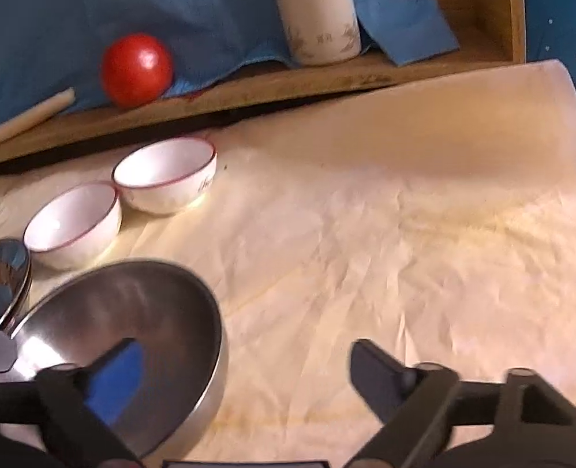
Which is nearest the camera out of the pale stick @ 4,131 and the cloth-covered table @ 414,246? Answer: The cloth-covered table.
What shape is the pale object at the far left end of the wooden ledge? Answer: Long and rod-like
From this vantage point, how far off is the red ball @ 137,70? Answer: The depth is 34.2 centimeters.
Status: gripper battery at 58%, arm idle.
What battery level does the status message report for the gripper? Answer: 58%
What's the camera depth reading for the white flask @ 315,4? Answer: The depth is 31.1 centimeters.
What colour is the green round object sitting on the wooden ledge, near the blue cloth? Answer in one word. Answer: Red
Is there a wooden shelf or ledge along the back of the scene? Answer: Yes, there is.
